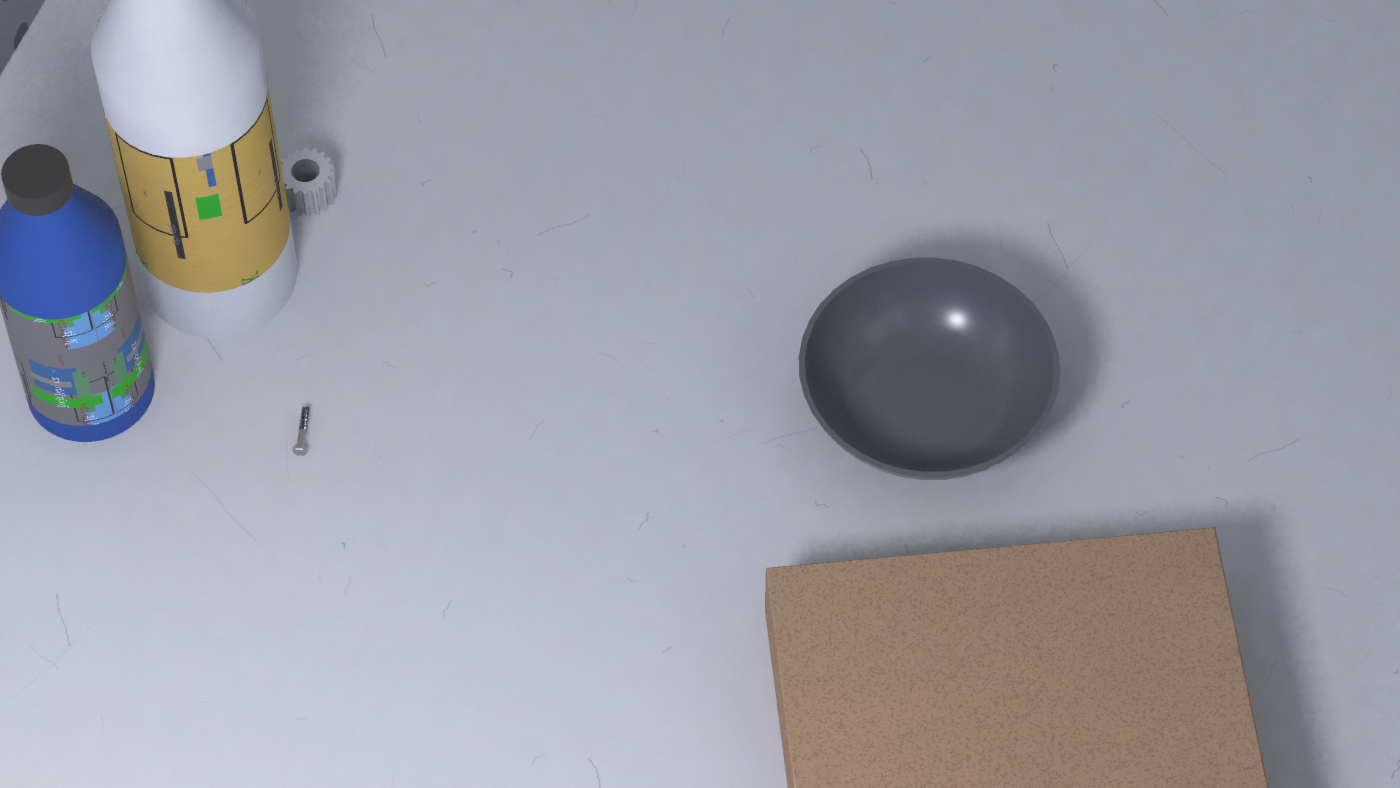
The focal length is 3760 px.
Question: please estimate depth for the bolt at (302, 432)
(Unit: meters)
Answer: 1.80

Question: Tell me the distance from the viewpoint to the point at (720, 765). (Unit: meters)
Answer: 1.71

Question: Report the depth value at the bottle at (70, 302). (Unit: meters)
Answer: 1.70

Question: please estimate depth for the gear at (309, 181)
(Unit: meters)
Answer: 1.86

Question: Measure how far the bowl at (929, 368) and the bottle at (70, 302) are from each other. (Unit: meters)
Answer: 0.41

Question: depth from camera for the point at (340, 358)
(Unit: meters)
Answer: 1.83

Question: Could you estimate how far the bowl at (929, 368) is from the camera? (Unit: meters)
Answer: 1.82

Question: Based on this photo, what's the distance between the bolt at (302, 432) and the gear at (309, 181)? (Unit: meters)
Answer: 0.14

